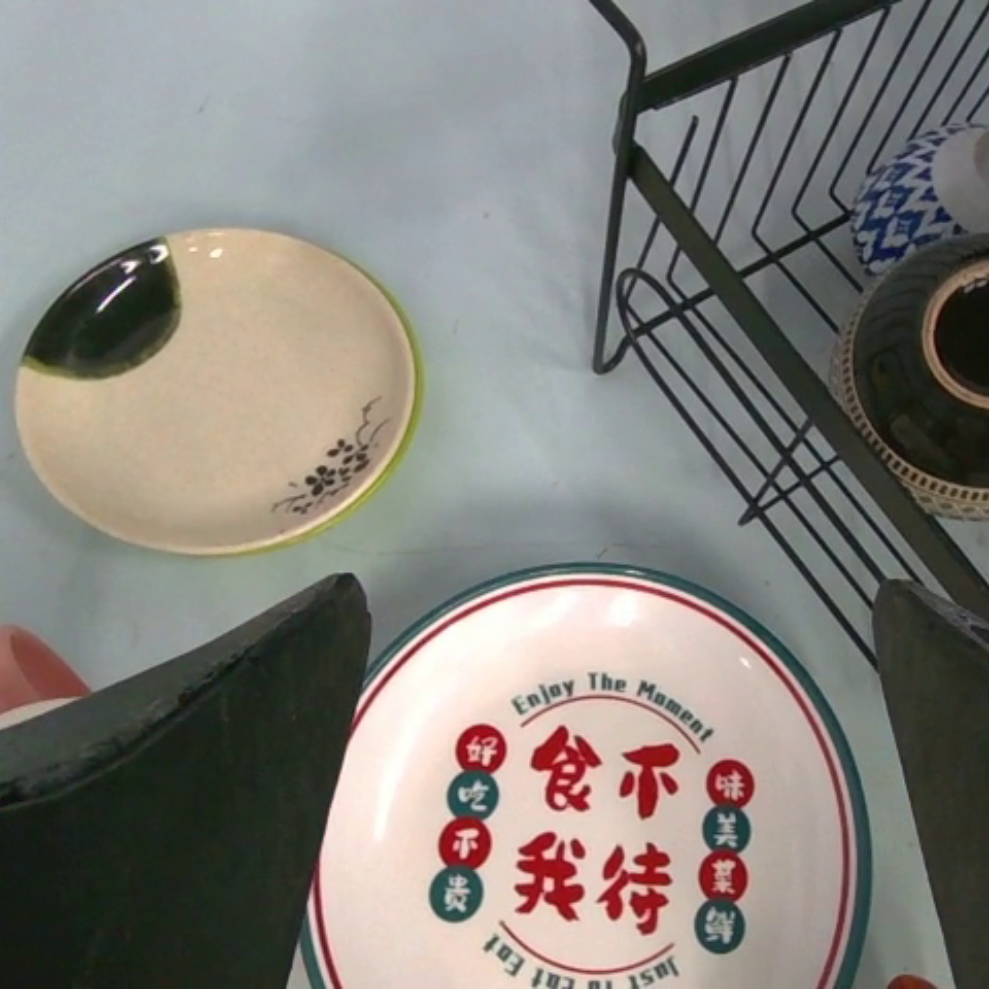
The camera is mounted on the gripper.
Identify whether the plate at (x=217, y=386) is left or right of the gripper in the image.
Answer: left
What distance separates the plate at (x=217, y=386) from the camera?
Answer: about 375 millimetres
